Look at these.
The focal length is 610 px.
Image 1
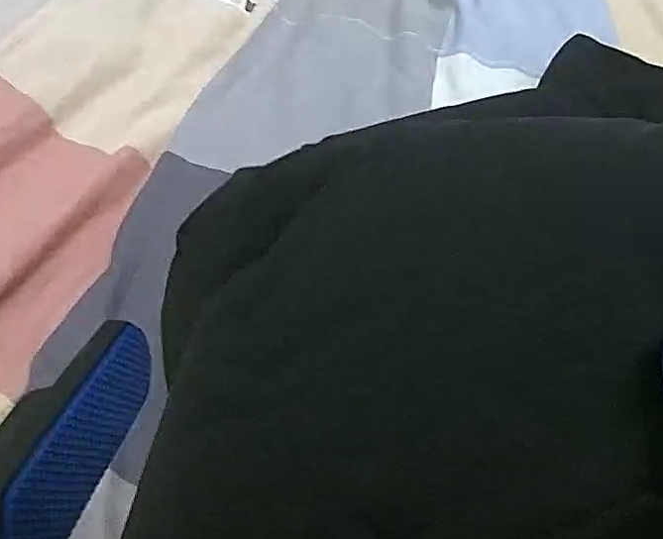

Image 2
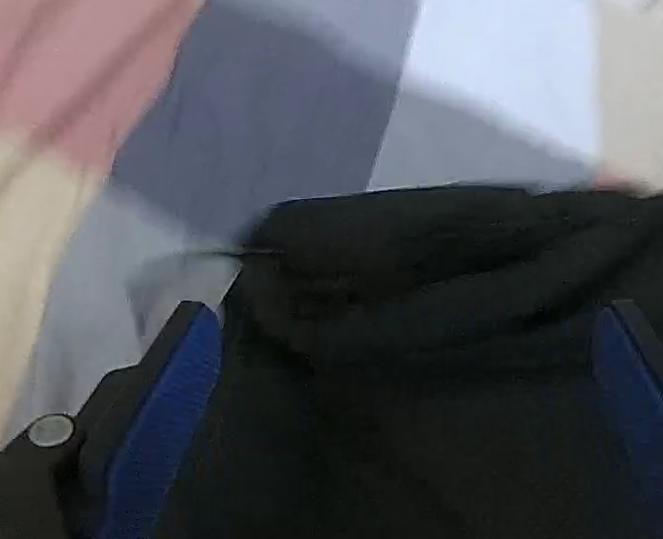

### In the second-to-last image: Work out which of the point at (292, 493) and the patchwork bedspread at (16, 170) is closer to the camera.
That's the point at (292, 493).

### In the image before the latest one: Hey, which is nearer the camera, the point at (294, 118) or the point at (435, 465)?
It looks like the point at (435, 465) is nearer.

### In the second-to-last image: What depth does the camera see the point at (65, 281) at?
12 inches from the camera.

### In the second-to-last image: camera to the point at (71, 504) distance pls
Approximately 3 inches.

